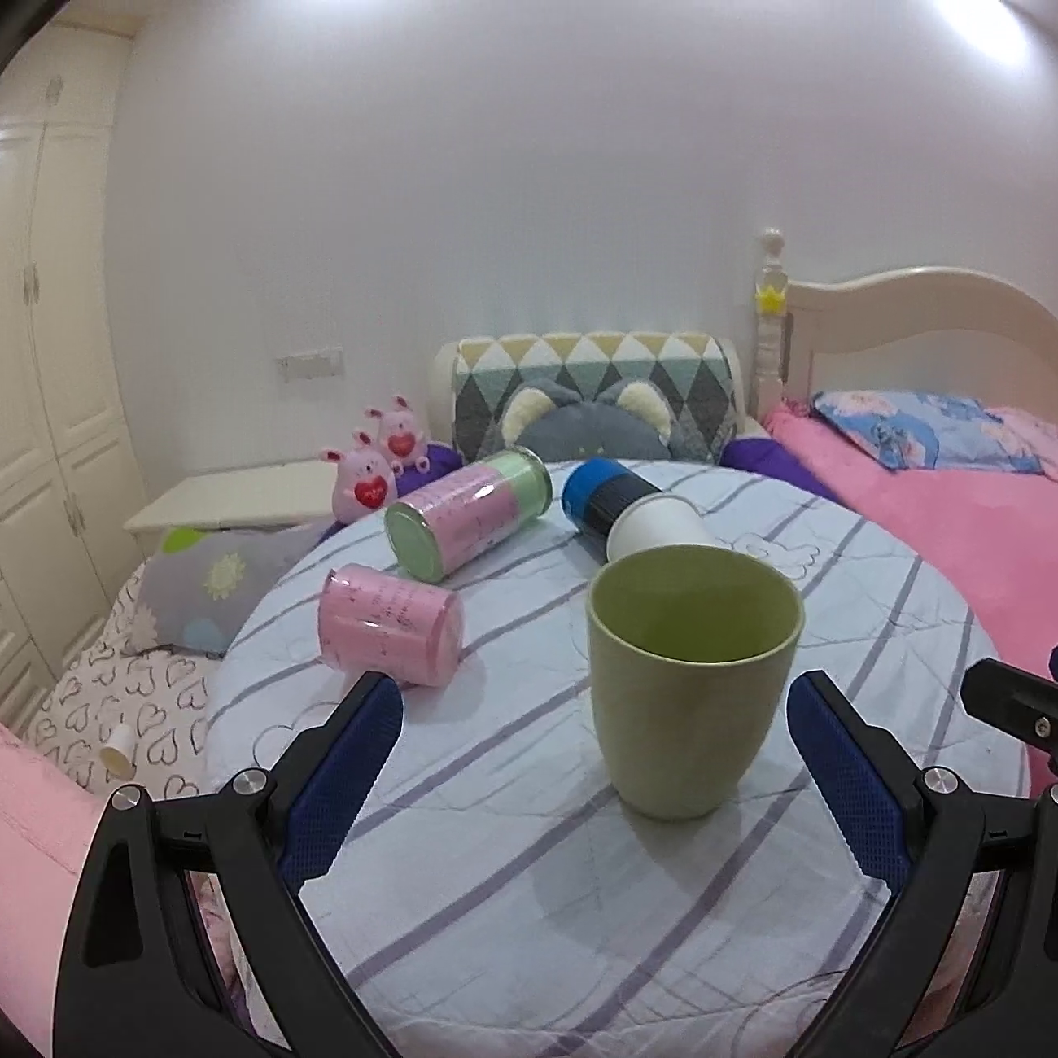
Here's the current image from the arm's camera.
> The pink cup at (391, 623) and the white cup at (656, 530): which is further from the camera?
white cup
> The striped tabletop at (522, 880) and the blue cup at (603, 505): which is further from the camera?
blue cup
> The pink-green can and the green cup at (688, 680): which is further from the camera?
pink-green can
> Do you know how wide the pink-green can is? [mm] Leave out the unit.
63
